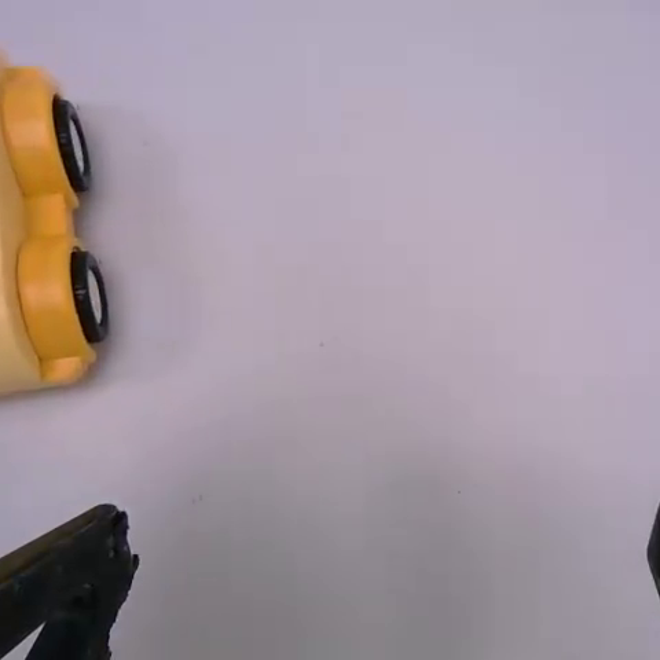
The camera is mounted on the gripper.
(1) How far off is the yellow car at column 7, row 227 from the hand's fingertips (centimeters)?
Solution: 11.8 centimeters
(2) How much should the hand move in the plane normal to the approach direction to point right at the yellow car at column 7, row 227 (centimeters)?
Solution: 9.4 centimeters left, then 3.9 centimeters up
